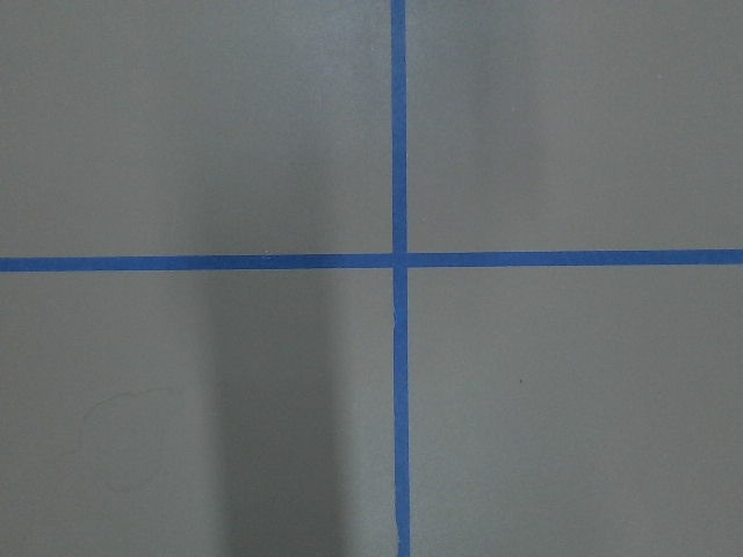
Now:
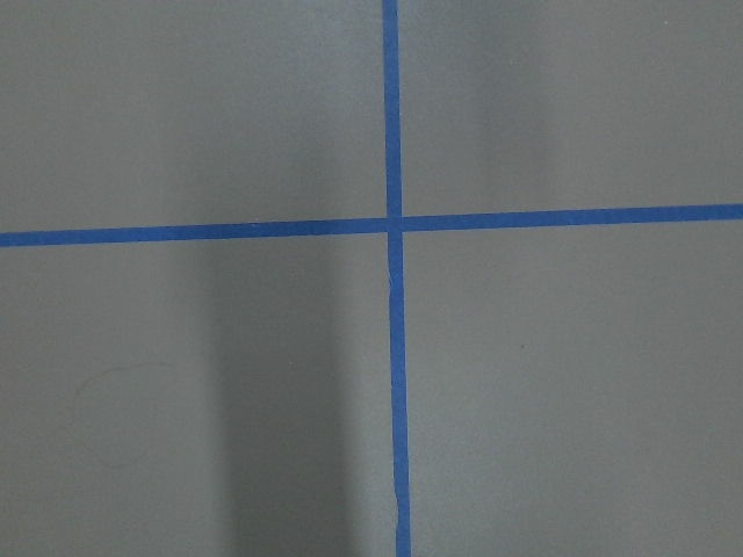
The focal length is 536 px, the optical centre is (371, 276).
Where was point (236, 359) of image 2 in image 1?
[242, 388]
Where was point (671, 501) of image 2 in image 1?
[661, 532]
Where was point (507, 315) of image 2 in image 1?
[507, 349]
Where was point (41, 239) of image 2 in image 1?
[51, 266]
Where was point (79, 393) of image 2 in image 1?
[84, 420]
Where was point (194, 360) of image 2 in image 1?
[200, 388]
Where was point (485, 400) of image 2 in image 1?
[485, 432]
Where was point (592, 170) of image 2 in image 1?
[590, 212]
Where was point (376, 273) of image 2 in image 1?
[381, 306]
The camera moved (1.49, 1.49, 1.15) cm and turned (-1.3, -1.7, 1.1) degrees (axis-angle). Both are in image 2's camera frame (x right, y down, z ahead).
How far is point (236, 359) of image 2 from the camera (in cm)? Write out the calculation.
Same point in image 1: (242, 388)
Lens distortion: small
Without the rotation = (242, 388) rotated by (1.3, 1.7, -1.1) degrees = (261, 377)
Parallax in x = 261 - 236 = 25 px
Pixels from centre = 261 - 371 = -110 px
Depth = (focal length * move right - pixels from centre * move ahead) / parallax = (536 * 1.49 - (-110) * 1.15) / 25 = (798.64 - (-126.5)) / 25 = 925.14 / 25 = 37.0 cm
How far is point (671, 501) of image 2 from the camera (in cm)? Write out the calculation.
Same point in image 1: (661, 532)
Lens distortion: small
Without the rotation = (661, 532) rotated by (1.3, 1.7, -1.1) degrees = (684, 516)
Parallax in y = 516 - 501 = 15 px
Pixels from centre = 516 - 276 = 240 px
Depth = (focal length * move down - pixels from centre * move ahead) / parallax = (536 * 1.49 - 240 * 1.15) / 15 = (798.64 - 276) / 15 = 522.64 / 15 = 34.8 cm
